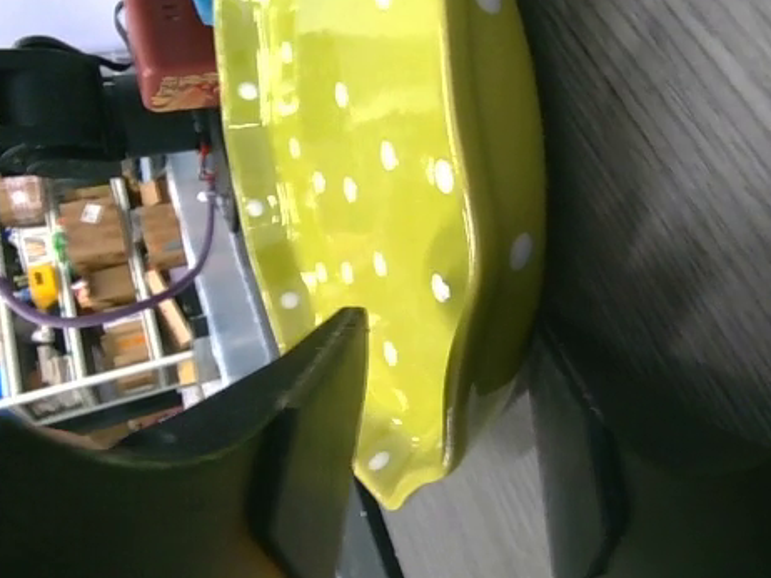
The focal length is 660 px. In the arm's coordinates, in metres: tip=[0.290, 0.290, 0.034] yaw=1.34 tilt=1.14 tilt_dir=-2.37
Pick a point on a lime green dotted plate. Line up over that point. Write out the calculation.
Lime green dotted plate: pixel (382, 121)
Spot straight below the gripper: (522, 301)
Error right in the picture: about -0.053 m
Error up in the picture: about 0.036 m
Picture right, in the arm's axes = (cos(yaw), sin(yaw)) = (cos(1.34), sin(1.34)) = (0.229, 0.973)
Picture up, in the arm's axes = (-sin(yaw), cos(yaw)) = (-0.973, 0.229)
Move = error right * picture right + error up * picture up = -0.053 * (0.229, 0.973) + 0.036 * (-0.973, 0.229) = (-0.047, -0.043) m
New position = tip + move = (0.290, 0.290) + (-0.047, -0.043) = (0.243, 0.247) m
Length of the move = sqrt((-0.047)^2 + (-0.043)^2) = 0.064 m
Lined up before the move (within 0.02 m)? 0.064 >= 0.02, so no
